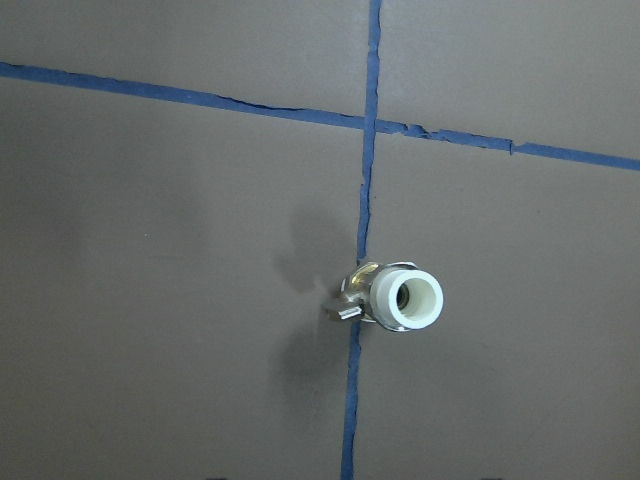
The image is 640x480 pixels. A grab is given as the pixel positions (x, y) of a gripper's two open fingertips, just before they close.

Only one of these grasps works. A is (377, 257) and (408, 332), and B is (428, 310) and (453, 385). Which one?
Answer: A

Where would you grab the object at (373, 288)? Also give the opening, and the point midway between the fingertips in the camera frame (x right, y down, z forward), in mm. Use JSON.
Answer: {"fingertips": [[360, 259], [395, 344]], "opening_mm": 56, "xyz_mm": [35, 36, 281]}

